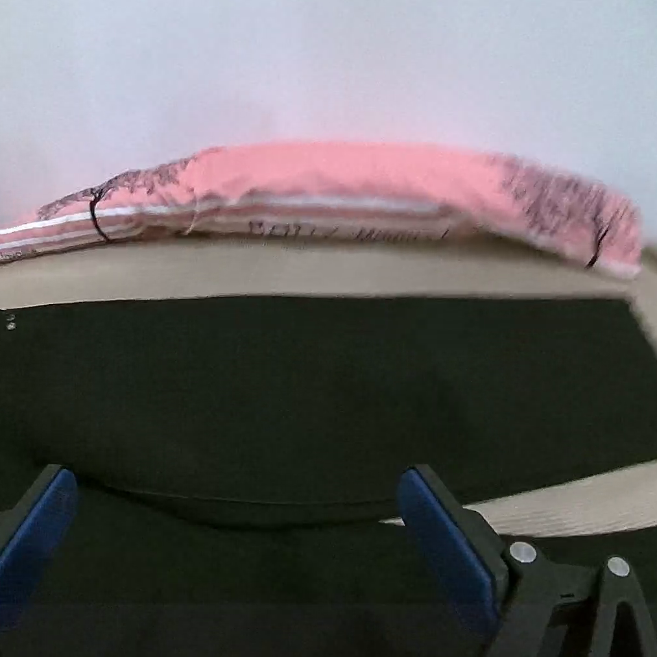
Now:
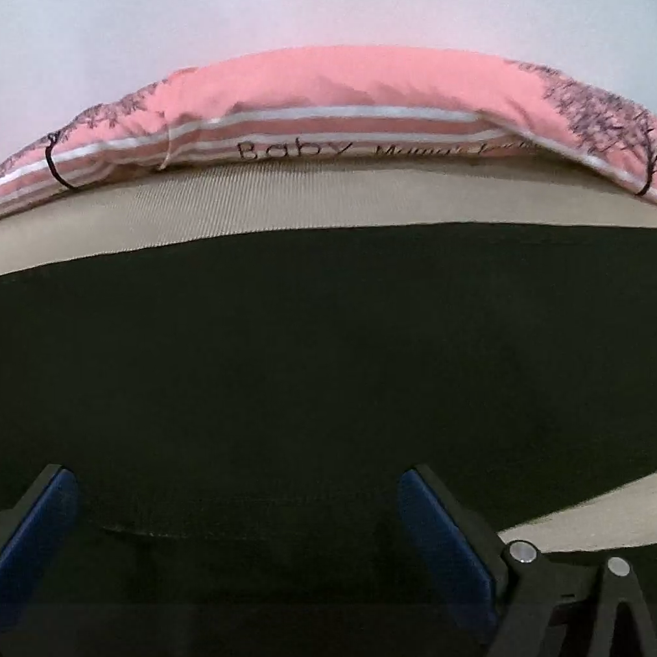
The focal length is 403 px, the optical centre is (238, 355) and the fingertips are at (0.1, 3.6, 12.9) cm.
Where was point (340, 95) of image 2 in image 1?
[333, 189]
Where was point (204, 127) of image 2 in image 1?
[224, 206]
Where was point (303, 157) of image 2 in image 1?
[300, 235]
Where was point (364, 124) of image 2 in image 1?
[350, 212]
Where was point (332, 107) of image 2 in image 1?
[325, 198]
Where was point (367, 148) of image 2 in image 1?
[352, 231]
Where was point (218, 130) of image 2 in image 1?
[235, 209]
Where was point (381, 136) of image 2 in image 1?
[363, 222]
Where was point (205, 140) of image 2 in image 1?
[224, 215]
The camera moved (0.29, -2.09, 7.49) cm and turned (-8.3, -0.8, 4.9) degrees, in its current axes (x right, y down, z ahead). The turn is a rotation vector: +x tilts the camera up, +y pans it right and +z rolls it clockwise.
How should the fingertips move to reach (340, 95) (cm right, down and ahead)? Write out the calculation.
In image 1: (333, 189)
Lens distortion: too large to triangulate
Depth ≈ 23.9 cm
Right of the camera ≈ 7.4 cm
Down from the camera ≈ -18.7 cm
From the fingertips = (right, down, depth) − fingertips = (7.4, -18.7, 23.9) − (0.1, 3.6, 12.9) = (7.3, -22.3, 11.0) cm
Between the fingers? no
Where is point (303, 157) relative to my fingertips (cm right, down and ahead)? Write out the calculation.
In image 1: (300, 235)
Lens distortion: too large to triangulate
Depth ≈ 29.3 cm
Right of the camera ≈ 5.2 cm
Down from the camera ≈ -16.0 cm
From the fingertips = (right, down, depth) − fingertips = (5.2, -16.0, 29.3) − (0.1, 3.6, 12.9) = (5.1, -19.6, 16.4) cm
Between the fingers? no
